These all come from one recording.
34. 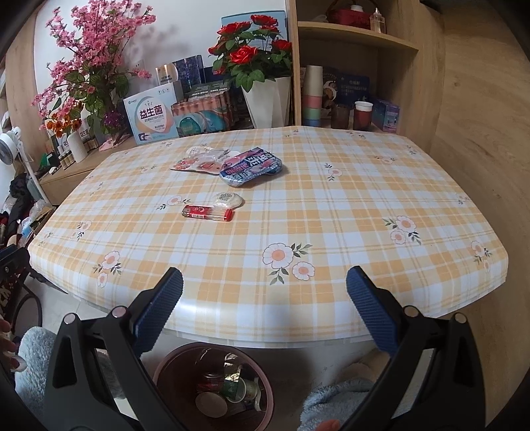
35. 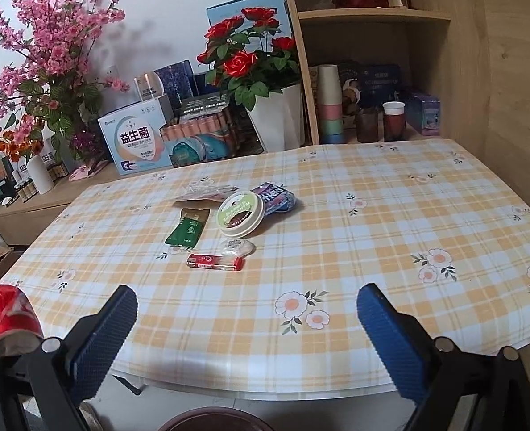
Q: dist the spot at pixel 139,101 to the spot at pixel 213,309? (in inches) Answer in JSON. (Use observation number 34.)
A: {"value_in": 33.7}
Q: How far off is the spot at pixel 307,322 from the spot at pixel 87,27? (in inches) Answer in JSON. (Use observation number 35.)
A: {"value_in": 48.1}
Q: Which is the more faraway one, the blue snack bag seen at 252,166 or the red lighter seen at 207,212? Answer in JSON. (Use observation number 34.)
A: {"value": "blue snack bag"}
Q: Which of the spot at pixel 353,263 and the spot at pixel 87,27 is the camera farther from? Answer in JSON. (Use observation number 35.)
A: {"value": "spot at pixel 87,27"}
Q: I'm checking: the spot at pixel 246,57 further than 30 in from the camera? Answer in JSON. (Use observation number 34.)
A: {"value": false}
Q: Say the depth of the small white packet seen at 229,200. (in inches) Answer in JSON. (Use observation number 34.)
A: {"value_in": 12.8}
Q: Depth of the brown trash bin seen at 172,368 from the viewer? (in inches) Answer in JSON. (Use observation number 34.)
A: {"value_in": 13.1}
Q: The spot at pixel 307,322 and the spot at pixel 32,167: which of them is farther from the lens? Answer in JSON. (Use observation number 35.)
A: {"value": "spot at pixel 32,167"}
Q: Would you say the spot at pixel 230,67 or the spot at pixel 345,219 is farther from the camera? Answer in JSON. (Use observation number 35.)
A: {"value": "spot at pixel 230,67"}
